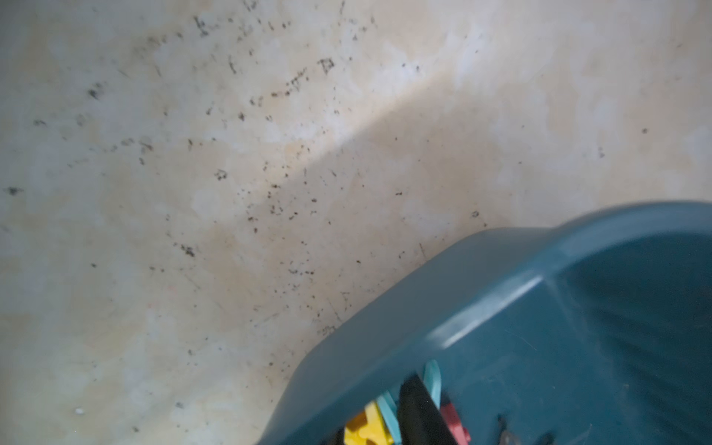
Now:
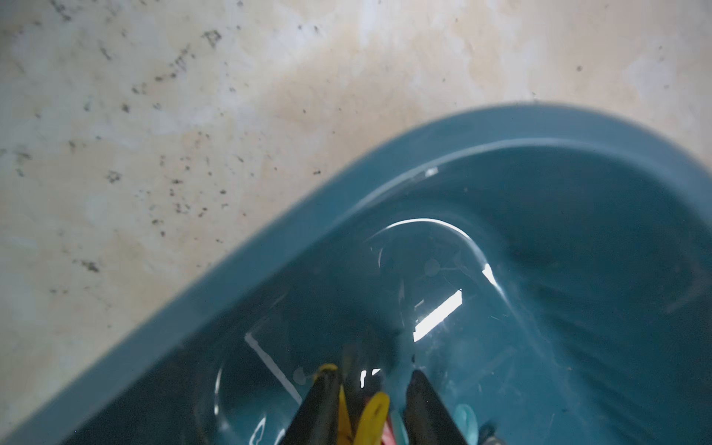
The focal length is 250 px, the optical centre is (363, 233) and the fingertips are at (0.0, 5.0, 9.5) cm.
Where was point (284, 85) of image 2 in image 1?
[383, 114]
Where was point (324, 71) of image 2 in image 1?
[419, 106]
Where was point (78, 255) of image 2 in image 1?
[179, 240]
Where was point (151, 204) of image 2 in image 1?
[249, 203]
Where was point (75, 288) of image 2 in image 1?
[172, 268]
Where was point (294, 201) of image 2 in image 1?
[375, 217]
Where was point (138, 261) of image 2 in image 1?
[230, 252]
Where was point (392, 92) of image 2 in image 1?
[476, 132]
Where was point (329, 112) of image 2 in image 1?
[417, 142]
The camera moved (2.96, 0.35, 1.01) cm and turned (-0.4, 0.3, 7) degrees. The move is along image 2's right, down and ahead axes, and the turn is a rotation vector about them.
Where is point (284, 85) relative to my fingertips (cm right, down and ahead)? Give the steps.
In image 1: (383, 114)
Lens distortion: small
Without the rotation = (383, 114) rotated by (0.4, -0.3, -7) degrees = (367, 110)
Shift in x = 367 - 284 = 83 px
Pixels from centre = 367 - 363 = 4 px
Depth = (focal length · move right - pixels from centre · move ahead) / shift = (250 · 2.96 - 4 · 1.01) / 83 = (740 - 4.04) / 83 = 735.96 / 83 = 8.9 cm
Right of the camera ≈ -2.8 cm
Down from the camera ≈ -4.9 cm
Offset = (right, down, depth) - fingertips = (-2.8, -4.9, 8.9) - (0.0, 5.0, 9.5) = (-2.8, -9.9, -0.6) cm
Between the fingers? no
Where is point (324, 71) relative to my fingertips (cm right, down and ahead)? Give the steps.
In image 1: (419, 106)
Lens distortion: small
Without the rotation = (419, 106) rotated by (0.4, -0.3, -7) degrees = (402, 98)
Shift in x = 402 - 324 = 78 px
Pixels from centre = 402 - 363 = 39 px
Depth = (focal length · move right - pixels from centre · move ahead) / shift = (250 · 2.96 - 39 · 1.01) / 78 = (740 - 39.39) / 78 = 700.61 / 78 = 9.0 cm
Right of the camera ≈ -1.4 cm
Down from the camera ≈ -5.5 cm
Offset = (right, down, depth) - fingertips = (-1.4, -5.5, 9.0) - (0.0, 5.0, 9.5) = (-1.4, -10.5, -0.5) cm
Between the fingers? no
